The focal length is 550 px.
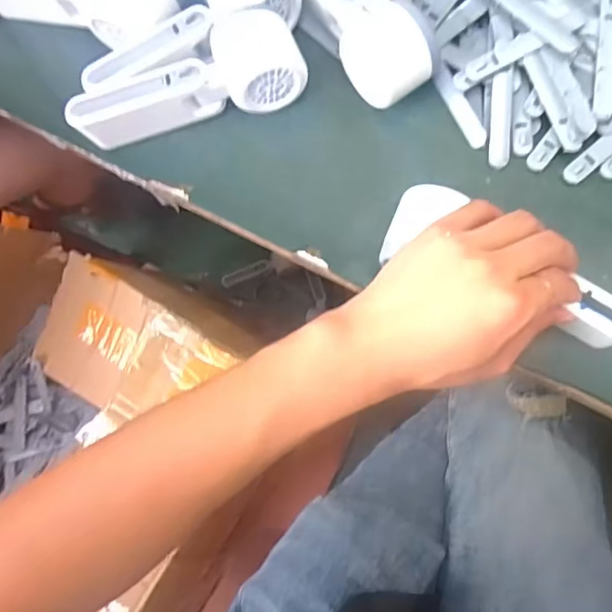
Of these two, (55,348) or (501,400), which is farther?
(55,348)

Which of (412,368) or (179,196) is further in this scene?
(179,196)

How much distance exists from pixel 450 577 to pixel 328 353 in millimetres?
272

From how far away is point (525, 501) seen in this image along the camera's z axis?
0.43m

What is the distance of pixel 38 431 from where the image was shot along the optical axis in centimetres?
74.5

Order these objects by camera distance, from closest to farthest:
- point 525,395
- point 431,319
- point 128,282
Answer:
point 431,319 → point 525,395 → point 128,282

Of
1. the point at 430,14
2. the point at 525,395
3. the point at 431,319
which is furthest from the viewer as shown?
the point at 525,395

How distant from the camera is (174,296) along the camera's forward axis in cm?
67.3

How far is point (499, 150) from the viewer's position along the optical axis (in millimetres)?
387

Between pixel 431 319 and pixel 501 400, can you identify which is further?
pixel 501 400

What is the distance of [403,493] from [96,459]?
10.89 inches

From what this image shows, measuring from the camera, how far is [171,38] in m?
0.41

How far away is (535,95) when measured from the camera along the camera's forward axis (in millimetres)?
379

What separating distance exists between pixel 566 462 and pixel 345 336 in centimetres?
25.7

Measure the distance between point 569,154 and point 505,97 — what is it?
0.06 m

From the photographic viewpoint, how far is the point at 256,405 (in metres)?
0.30

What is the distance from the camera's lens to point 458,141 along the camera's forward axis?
396 mm

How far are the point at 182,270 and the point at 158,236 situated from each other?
83 mm

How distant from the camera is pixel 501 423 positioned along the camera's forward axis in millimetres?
449

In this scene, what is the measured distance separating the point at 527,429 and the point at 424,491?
0.362 feet

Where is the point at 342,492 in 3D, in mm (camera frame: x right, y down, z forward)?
(36, 168, 505)

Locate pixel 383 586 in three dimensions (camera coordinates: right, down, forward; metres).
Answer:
(0.065, 0.224, 0.443)

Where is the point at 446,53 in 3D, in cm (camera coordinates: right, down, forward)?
(11.0, -19.7, 40.7)
